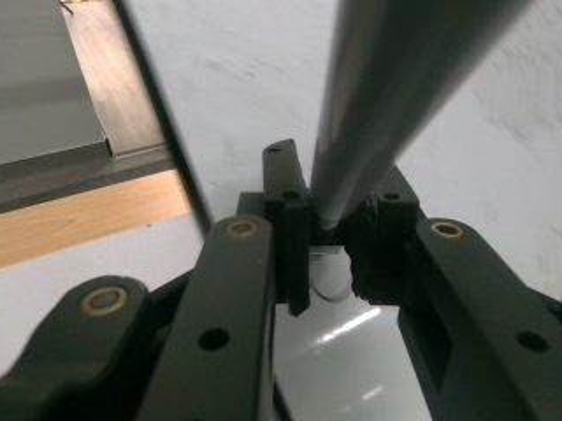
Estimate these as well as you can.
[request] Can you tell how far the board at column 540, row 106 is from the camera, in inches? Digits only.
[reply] 6.8
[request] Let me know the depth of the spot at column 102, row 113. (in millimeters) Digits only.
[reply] 1800
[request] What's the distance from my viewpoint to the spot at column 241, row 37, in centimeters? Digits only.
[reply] 12.8
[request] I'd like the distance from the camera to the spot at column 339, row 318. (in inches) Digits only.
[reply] 4.6
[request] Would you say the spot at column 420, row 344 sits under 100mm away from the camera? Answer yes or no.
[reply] Yes.
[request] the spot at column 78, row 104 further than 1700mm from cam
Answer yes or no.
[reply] No.
